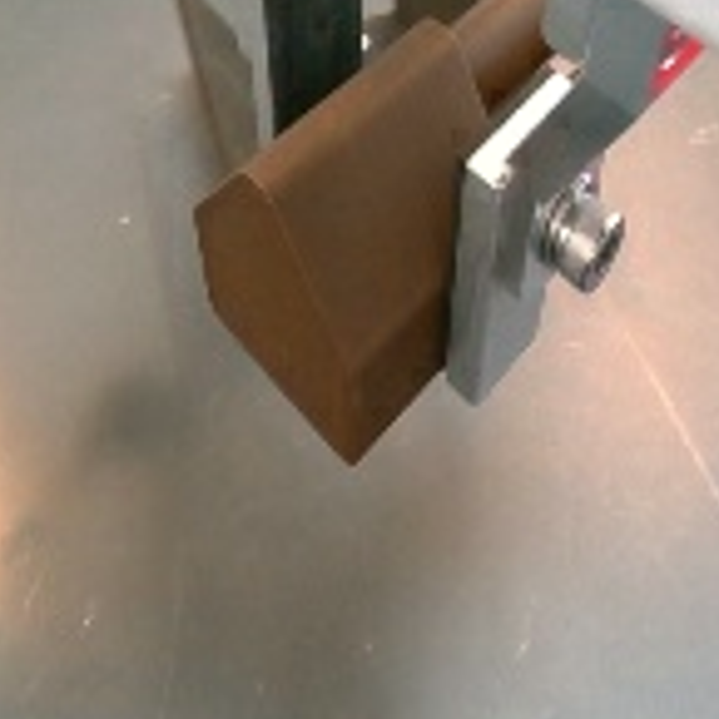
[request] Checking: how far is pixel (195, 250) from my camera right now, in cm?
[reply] Approximately 30.0 centimetres.
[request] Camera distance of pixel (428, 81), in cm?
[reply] Approximately 12.2 centimetres.
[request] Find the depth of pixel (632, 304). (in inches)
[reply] Approximately 11.3 inches.
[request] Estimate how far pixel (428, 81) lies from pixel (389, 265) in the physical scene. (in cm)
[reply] Approximately 2.3 centimetres.
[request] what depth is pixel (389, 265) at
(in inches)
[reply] Approximately 4.7 inches.
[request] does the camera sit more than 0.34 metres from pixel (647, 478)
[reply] Nope.
